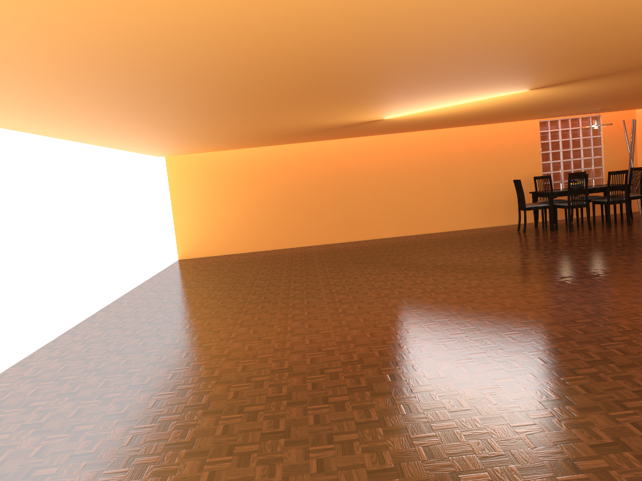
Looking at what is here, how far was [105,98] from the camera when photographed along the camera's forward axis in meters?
3.39

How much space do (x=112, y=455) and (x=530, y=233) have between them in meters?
7.15

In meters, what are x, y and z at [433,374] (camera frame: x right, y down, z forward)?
(0.60, 0.72, 2.96)

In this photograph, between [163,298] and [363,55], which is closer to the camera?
[363,55]

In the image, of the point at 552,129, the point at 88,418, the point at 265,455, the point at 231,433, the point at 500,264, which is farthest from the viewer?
the point at 552,129

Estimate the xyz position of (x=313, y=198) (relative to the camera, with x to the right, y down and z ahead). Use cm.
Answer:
(-12, -72, 940)

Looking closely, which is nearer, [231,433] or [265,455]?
[265,455]

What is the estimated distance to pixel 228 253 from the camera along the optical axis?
9446 millimetres

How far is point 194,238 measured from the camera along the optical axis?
30.8 feet

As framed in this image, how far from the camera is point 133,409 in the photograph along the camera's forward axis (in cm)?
290

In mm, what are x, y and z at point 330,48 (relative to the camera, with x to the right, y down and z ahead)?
(44, -930, 2690)

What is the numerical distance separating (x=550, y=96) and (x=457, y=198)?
3.81 m

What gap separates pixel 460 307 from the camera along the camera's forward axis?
14.1ft

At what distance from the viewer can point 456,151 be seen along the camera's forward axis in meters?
9.41

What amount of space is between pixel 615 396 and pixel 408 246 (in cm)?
571

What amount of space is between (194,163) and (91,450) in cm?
723

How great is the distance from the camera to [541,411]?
2.40 m

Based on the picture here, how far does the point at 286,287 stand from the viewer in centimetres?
592

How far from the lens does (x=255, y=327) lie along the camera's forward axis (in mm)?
4358

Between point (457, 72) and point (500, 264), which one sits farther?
point (500, 264)

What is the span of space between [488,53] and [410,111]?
2720 mm

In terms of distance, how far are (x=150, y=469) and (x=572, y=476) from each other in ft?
5.21

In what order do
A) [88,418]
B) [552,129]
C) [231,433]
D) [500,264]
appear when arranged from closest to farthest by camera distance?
[231,433] → [88,418] → [500,264] → [552,129]
